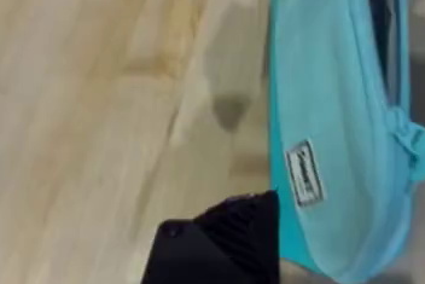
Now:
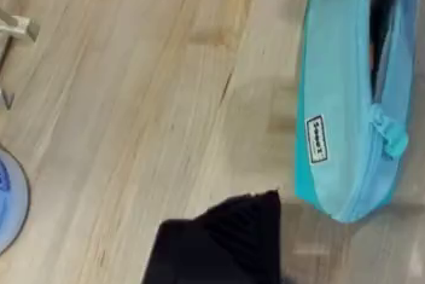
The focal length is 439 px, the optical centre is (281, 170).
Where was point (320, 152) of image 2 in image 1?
[310, 190]
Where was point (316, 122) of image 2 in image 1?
[302, 151]
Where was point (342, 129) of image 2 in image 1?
[341, 151]
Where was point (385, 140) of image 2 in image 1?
[413, 157]
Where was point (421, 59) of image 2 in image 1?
[411, 77]
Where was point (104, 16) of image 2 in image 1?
[7, 48]
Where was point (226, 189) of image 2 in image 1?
hidden
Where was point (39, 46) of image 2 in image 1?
out of view
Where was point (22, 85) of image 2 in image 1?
out of view
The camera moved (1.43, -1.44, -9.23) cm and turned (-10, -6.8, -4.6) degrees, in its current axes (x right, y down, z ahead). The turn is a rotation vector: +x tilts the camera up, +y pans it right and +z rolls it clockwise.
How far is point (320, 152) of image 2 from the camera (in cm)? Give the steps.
In image 1: (310, 190)
Lens distortion: small
Without the rotation = (310, 190) rotated by (10, 6.8, 4.6) degrees = (365, 117)
Parallax in x = 365 − 320 = 45 px
Pixels from centre = 365 − 281 = 84 px
Depth = (focal length × move right − pixels from centre × move ahead) / parallax = (439 × 1.43 − 84 × (-9.23)) / 45 = (627.77 − (-775.32)) / 45 = 1403.09 / 45 = 31.2 cm
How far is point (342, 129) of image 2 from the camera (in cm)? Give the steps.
In image 1: (341, 151)
Lens distortion: small
Without the rotation = (341, 151) rotated by (10, 6.8, 4.6) degrees = (402, 79)
Parallax in x = 402 − 342 = 60 px
Pixels from centre = 402 − 281 = 121 px
Depth = (focal length × move right − pixels from centre × move ahead) / parallax = (439 × 1.43 − 121 × (-9.23)) / 60 = (627.77 − (-1116.83)) / 60 = 1744.6 / 60 = 29.1 cm
